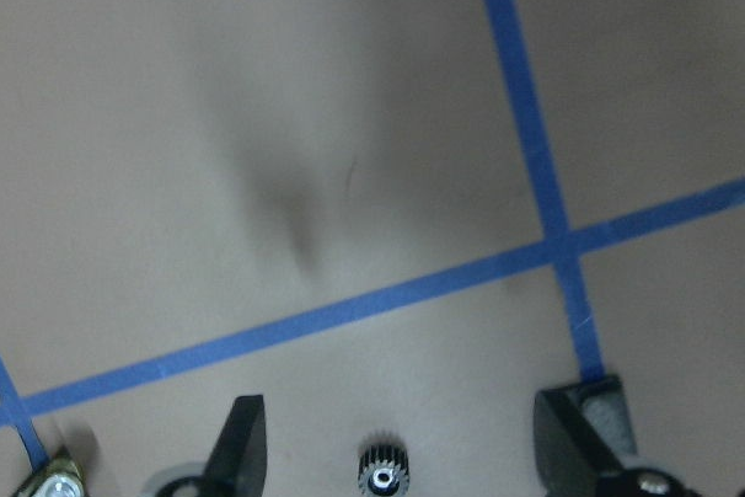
Query: how far left right up down to get on the small black toothed bearing gear
In inches, please.
Result: left by 0.0, then down by 2.8
Query: Along the tool's pointing axis, how far past the tip is the small black toothed bearing gear? In inches, please. Digits only.
Result: 3.5
